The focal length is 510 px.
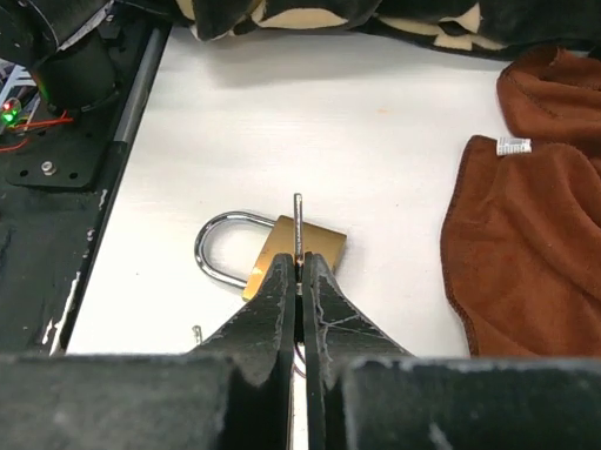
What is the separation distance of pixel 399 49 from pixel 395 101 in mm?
63

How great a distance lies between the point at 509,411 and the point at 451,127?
404 mm

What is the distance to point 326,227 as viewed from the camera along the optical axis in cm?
36.9

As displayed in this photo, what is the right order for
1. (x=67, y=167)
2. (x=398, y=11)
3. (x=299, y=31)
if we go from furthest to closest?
(x=299, y=31), (x=398, y=11), (x=67, y=167)

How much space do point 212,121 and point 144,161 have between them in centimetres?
6.5

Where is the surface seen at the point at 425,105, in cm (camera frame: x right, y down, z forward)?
(10.5, -10.1, 42.3)

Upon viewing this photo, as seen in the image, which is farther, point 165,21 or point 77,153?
point 165,21

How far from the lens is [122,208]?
1.260 feet

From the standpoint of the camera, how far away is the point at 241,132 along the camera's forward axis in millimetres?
417

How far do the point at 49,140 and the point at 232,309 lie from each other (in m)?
0.208

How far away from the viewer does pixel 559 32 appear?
0.398 metres

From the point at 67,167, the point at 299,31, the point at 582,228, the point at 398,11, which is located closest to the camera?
the point at 582,228

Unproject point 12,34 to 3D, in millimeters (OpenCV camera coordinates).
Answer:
(-187, -124, 326)

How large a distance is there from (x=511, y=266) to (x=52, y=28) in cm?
33.8

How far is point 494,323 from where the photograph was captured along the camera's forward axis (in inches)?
12.80

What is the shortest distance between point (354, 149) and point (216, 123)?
0.117 m

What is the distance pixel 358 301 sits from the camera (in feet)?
1.118

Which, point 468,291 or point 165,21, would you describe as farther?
point 165,21

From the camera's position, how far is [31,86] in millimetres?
445

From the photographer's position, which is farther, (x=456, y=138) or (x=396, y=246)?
(x=456, y=138)

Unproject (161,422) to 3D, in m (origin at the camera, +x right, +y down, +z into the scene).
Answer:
(-0.009, 0.012, 0.032)

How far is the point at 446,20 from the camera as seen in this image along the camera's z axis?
0.424 m

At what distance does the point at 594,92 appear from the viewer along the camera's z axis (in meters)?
0.405
